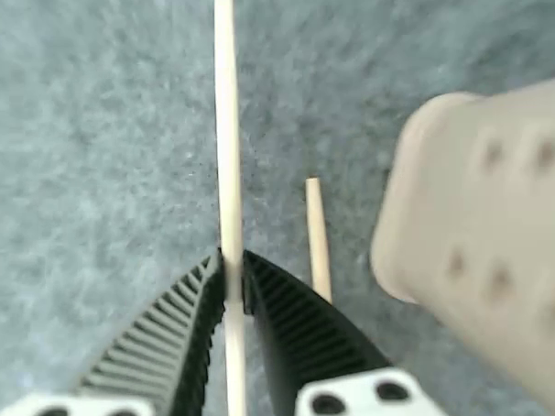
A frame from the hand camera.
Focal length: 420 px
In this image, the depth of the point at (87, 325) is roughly 156 mm.
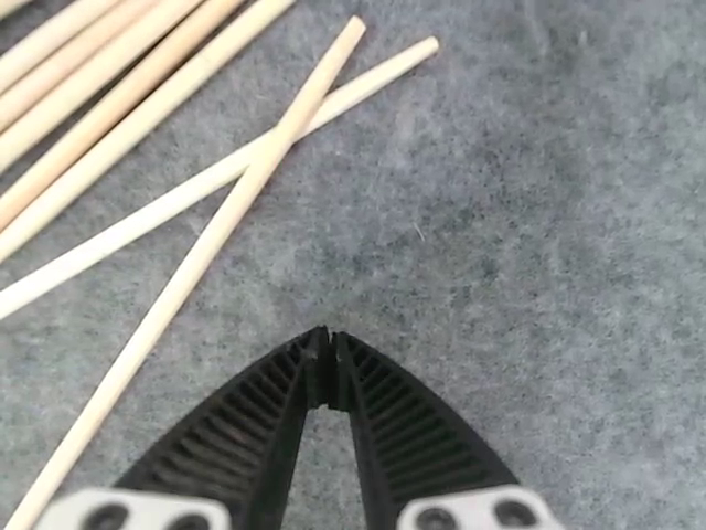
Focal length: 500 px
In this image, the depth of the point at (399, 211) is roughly 157 mm.
